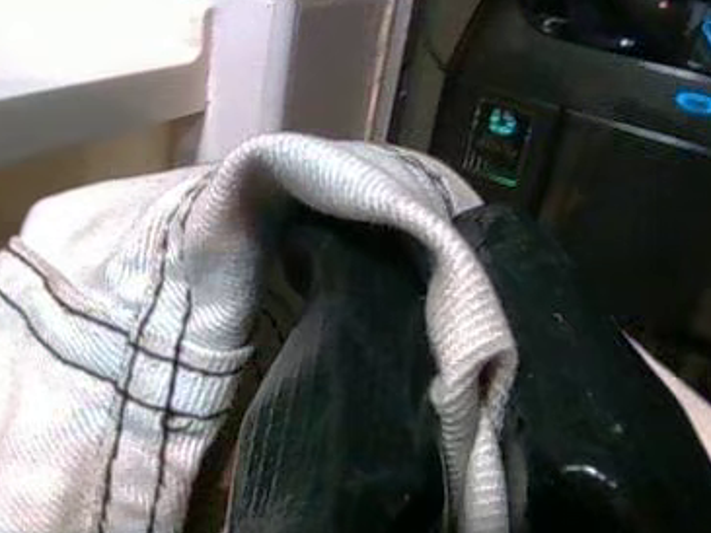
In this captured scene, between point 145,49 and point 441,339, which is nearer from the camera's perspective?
point 441,339

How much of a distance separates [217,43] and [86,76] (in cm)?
8.3

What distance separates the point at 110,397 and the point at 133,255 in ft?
0.058

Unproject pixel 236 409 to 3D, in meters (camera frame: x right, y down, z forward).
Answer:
(-0.014, 0.017, 0.098)

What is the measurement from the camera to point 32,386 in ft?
0.337

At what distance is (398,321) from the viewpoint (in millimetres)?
70

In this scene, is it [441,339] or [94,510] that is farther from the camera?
[94,510]

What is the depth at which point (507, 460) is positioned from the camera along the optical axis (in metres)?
0.063

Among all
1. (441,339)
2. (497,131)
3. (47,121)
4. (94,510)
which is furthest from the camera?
(497,131)

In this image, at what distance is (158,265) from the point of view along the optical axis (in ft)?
0.323

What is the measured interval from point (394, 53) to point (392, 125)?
49mm

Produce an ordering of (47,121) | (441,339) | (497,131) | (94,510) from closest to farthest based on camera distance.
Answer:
1. (441,339)
2. (94,510)
3. (47,121)
4. (497,131)

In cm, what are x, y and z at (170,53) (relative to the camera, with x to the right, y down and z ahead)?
(-10.4, -12.0, 43.5)

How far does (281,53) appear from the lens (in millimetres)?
422

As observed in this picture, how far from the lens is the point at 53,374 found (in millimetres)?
102

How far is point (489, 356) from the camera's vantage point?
6.5cm

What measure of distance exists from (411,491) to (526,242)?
30 mm

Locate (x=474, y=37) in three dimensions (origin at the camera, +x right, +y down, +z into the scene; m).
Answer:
(0.079, -0.152, 0.512)

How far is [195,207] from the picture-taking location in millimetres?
96

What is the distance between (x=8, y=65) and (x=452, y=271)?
0.378 m

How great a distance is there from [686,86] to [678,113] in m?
0.017

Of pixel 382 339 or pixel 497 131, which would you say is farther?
pixel 497 131

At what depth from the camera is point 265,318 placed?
0.097 m
